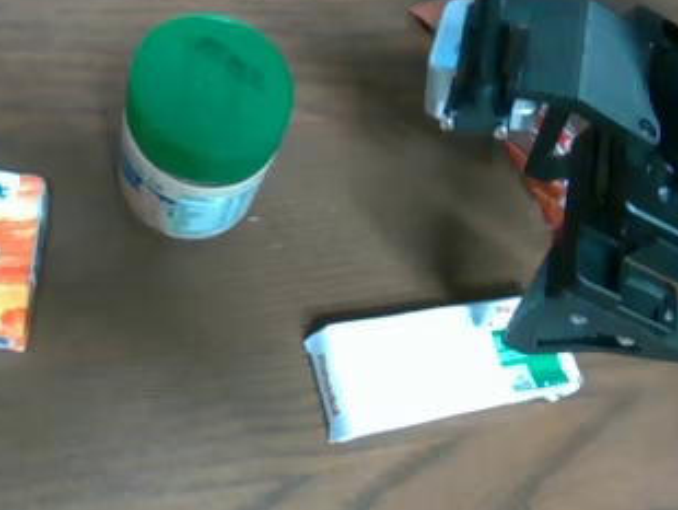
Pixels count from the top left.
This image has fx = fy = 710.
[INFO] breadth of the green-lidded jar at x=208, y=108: 6 centimeters.
